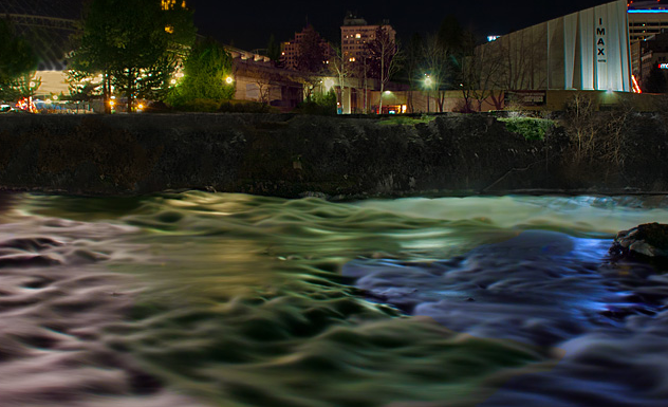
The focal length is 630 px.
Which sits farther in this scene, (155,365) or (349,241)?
(349,241)

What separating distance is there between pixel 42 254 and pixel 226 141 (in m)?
11.8

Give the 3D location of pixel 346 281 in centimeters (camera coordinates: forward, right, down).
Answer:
(1191, 23, 145)

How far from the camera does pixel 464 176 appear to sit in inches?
991

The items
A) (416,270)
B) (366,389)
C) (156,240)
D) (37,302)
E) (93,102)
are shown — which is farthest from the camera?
(93,102)

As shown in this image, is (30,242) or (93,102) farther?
(93,102)

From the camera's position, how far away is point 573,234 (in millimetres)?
16699

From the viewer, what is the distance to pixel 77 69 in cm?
3916

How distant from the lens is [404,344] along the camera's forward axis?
8.48 meters

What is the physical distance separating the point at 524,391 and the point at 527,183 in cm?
1940

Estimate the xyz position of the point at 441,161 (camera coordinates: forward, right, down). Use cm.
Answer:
(2532, 431, -172)

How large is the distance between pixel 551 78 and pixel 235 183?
44075mm

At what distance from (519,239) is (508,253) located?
1698 millimetres

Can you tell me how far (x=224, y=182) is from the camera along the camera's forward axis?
77.5 ft

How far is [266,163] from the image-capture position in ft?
78.9

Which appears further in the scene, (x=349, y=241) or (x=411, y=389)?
(x=349, y=241)

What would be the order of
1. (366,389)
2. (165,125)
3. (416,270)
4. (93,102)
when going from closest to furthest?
(366,389) → (416,270) → (165,125) → (93,102)

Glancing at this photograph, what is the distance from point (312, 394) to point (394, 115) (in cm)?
2391

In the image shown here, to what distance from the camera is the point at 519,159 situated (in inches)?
1020

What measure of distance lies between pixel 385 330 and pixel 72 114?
20.8m

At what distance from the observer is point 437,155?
83.3 feet

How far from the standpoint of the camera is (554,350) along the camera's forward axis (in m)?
8.27

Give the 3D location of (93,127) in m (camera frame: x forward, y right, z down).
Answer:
(23.78, -9.21, -2.92)
